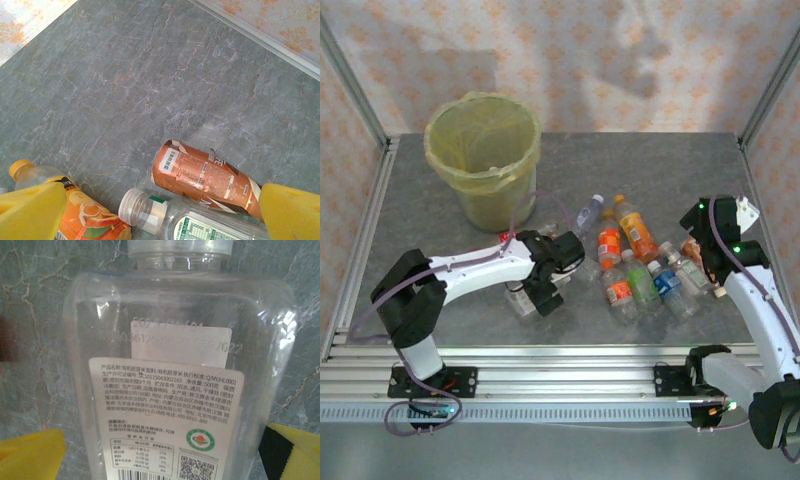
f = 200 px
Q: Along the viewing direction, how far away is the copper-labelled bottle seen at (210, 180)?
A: approximately 0.204 m
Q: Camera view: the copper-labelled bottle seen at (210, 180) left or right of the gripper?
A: right
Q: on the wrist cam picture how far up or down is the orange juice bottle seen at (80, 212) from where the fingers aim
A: down 0.129 m
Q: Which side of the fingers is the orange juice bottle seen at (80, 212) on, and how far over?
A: left 0.098 m
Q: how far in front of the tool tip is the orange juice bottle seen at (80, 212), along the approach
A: approximately 0.090 m
